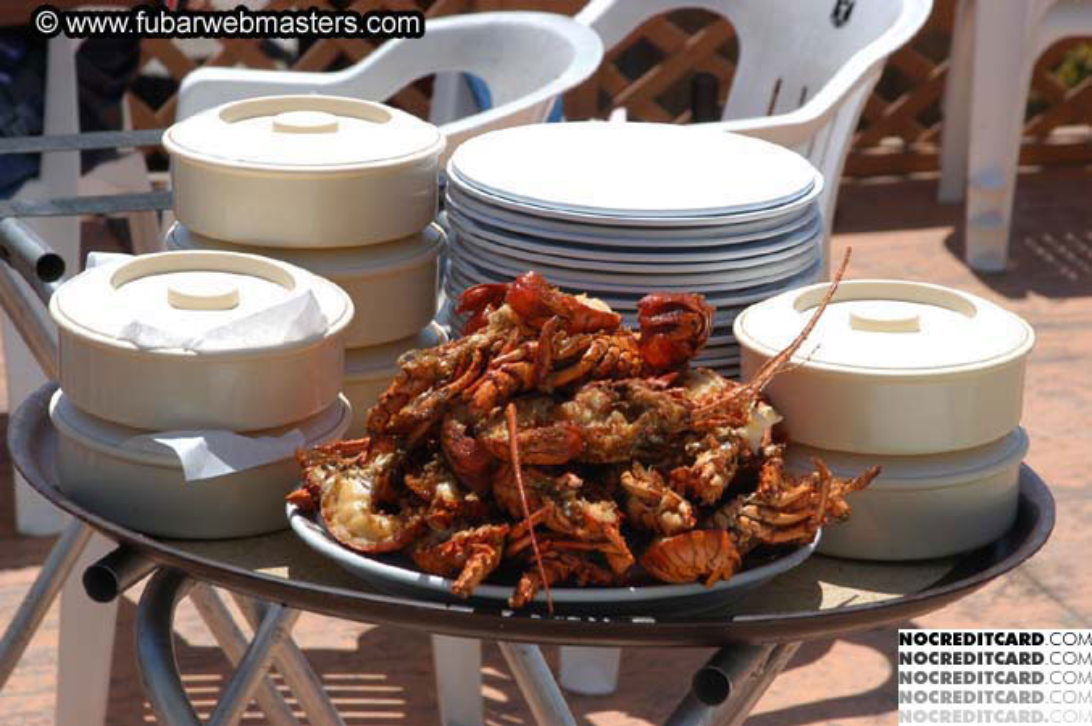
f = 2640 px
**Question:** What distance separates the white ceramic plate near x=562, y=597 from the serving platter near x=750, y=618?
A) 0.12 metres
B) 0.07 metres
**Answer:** A)

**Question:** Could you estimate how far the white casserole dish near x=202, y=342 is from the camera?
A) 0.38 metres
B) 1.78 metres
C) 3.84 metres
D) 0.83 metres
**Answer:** B)

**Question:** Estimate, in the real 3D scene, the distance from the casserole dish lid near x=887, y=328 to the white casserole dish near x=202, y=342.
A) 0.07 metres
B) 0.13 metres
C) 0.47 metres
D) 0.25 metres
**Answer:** C)

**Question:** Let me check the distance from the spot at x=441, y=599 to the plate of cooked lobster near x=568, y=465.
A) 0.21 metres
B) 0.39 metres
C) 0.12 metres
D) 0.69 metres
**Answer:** C)

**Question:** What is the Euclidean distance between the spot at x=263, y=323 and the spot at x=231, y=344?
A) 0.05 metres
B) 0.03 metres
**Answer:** B)

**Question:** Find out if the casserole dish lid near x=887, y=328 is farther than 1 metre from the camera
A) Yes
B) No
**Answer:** A)

